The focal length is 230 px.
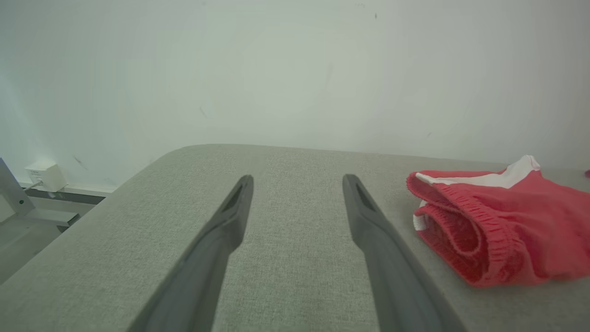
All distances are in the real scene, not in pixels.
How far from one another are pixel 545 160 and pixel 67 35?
4.204 ft

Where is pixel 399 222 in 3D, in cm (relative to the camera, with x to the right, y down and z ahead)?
(11.8, 5.4, 25.4)

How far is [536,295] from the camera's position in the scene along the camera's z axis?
183mm

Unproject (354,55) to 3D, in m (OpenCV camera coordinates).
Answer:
(0.130, -0.268, 0.492)

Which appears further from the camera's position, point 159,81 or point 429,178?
point 159,81

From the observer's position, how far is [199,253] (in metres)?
0.068

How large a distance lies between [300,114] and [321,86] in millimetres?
83

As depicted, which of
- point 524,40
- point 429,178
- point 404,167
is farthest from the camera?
point 524,40

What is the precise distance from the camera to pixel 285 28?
47.9cm

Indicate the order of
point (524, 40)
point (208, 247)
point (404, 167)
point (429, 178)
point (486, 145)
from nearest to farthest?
point (208, 247)
point (429, 178)
point (404, 167)
point (524, 40)
point (486, 145)

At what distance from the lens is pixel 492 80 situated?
0.489 metres

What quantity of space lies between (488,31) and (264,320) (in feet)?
2.139

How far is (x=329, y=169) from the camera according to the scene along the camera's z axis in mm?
356

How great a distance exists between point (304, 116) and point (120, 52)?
48.4 cm

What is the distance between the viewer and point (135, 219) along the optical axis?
268mm

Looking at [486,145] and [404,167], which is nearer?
[404,167]

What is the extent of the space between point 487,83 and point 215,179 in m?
0.618

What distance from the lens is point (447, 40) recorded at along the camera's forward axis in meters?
0.460

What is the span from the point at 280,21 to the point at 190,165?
35.8 cm

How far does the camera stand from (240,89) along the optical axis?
21.72 inches

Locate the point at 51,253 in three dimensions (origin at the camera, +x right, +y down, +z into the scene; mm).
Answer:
(-270, 86, 230)

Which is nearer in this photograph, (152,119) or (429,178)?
(429,178)

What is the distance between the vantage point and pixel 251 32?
1.602 ft
